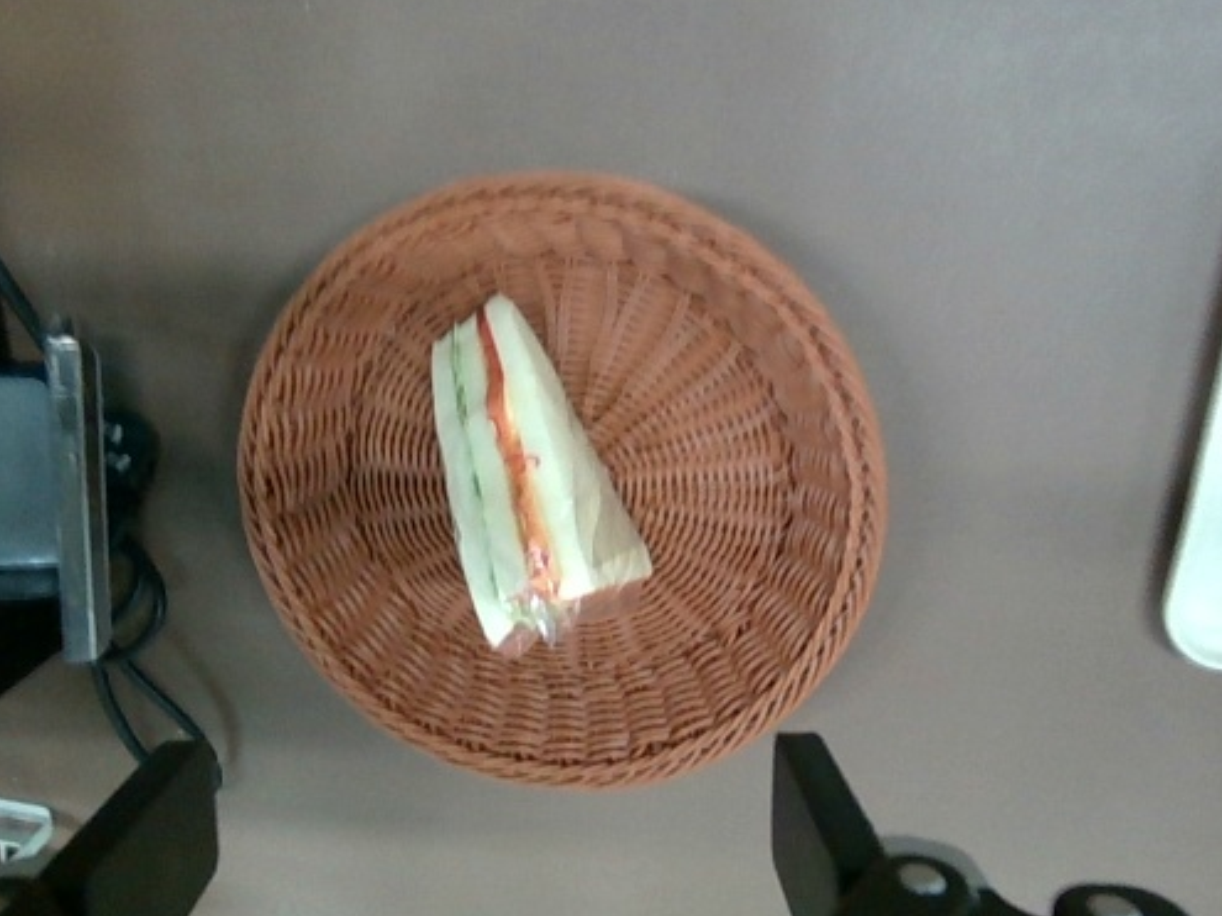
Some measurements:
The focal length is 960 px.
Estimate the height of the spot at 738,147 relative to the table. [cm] Its height is 0.0 centimeters.
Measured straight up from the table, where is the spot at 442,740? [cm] Its height is 5.3 centimeters.
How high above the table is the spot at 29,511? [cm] Its height is 5.5 centimeters.
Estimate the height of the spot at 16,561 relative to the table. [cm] Its height is 5.2 centimeters.
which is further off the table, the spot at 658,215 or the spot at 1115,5 It's the spot at 658,215.
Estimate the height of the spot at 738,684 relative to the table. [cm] It's 4.1 centimeters up.
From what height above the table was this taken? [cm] It's 45.1 centimeters up.
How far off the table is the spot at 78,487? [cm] It's 7.7 centimeters up.
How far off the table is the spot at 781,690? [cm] It's 6.0 centimeters up.
